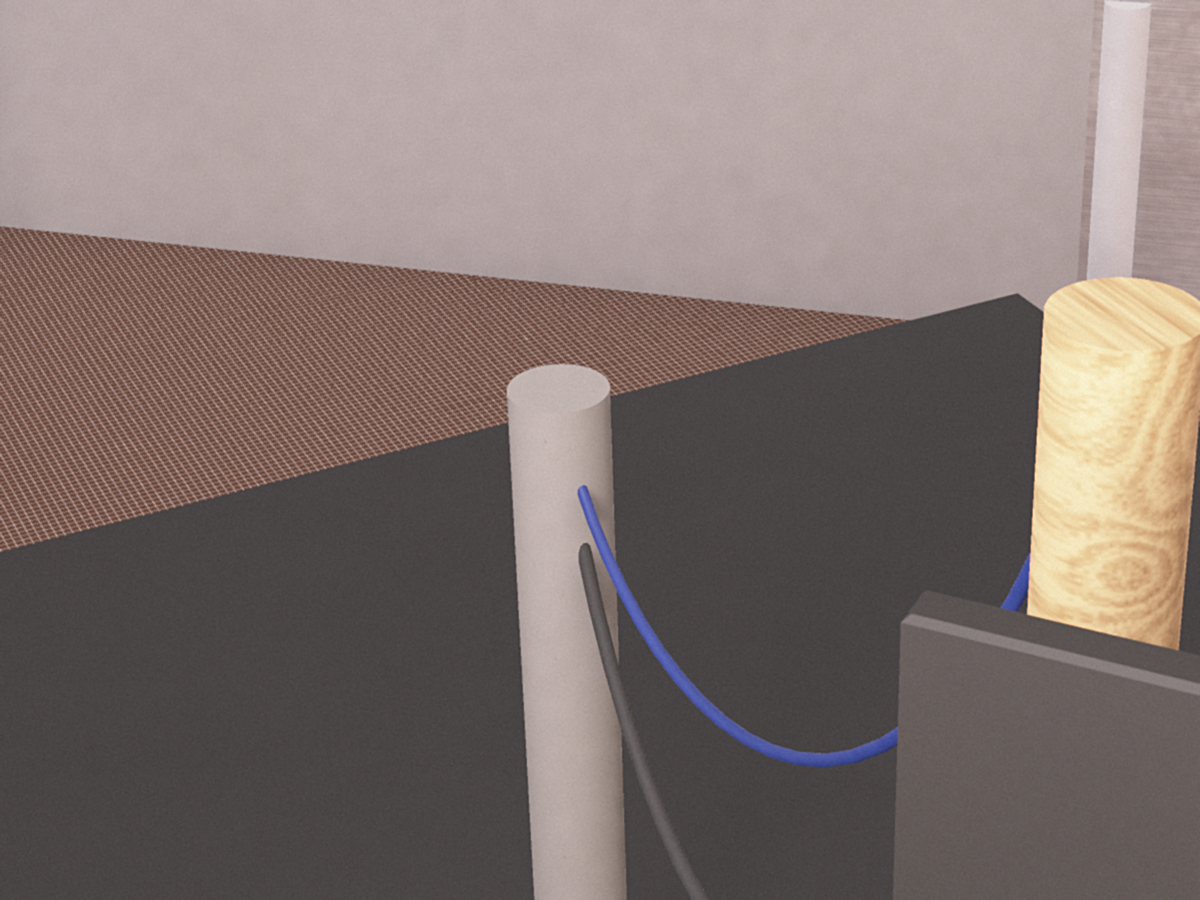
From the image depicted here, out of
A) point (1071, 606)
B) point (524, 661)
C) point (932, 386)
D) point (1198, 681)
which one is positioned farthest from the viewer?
point (932, 386)

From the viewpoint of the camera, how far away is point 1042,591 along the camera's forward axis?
0.481 meters

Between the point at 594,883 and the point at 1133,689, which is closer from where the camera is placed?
the point at 1133,689

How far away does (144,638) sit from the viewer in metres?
1.145

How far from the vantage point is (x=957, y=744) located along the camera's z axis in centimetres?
35.7

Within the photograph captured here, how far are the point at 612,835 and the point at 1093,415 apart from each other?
1.169 ft

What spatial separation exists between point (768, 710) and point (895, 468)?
198 mm

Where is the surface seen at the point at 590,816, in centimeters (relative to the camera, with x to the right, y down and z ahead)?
(-0.3, 10.4, 77.6)

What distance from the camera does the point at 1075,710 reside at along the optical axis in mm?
346

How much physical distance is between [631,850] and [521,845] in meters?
0.041

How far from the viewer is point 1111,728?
34.5 cm

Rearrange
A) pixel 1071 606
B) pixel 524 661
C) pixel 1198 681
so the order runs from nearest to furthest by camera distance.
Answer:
pixel 1198 681
pixel 1071 606
pixel 524 661

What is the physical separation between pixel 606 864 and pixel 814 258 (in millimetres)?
2331

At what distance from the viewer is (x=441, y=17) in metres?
3.067

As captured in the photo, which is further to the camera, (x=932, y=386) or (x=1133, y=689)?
(x=932, y=386)

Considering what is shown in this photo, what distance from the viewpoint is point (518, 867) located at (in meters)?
1.005

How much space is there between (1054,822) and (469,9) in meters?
2.757

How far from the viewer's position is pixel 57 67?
324.2cm

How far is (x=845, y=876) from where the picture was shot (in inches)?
39.18

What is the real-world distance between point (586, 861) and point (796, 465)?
0.490 meters

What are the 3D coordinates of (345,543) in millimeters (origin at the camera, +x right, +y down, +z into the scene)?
(-112, 41, 1205)

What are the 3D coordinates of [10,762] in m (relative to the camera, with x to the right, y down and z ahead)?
(-0.230, 0.122, 1.072)

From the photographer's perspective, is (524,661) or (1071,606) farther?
(524,661)
